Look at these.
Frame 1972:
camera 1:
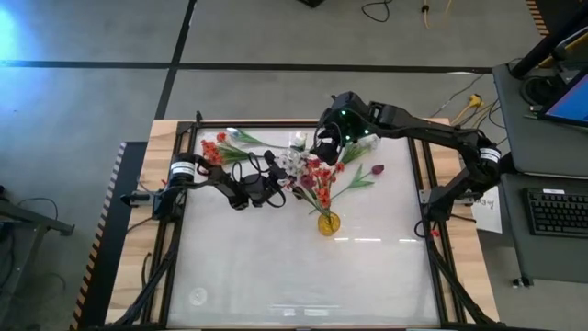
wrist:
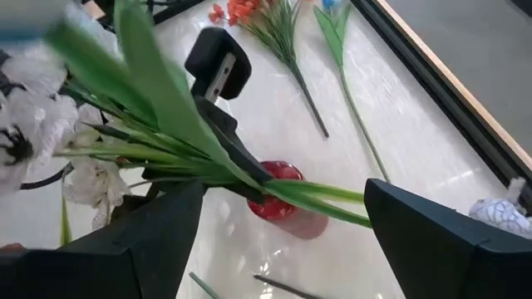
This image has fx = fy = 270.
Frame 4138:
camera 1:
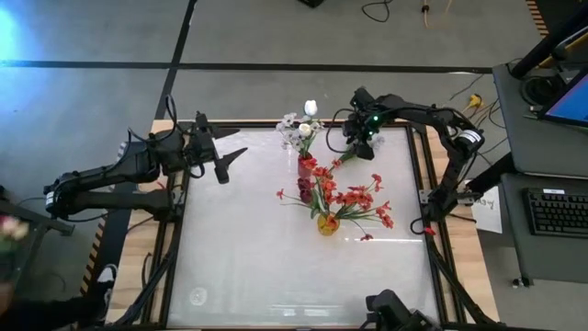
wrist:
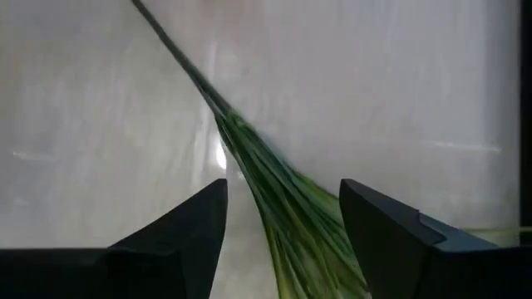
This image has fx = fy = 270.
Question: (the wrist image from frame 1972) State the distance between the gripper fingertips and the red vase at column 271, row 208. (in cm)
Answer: 11.2 cm away.

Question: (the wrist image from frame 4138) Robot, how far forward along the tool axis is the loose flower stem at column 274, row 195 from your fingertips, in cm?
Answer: Around 5.2 cm forward.

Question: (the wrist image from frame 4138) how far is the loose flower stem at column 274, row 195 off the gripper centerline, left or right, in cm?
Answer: For the loose flower stem at column 274, row 195: 0.4 cm to the left.

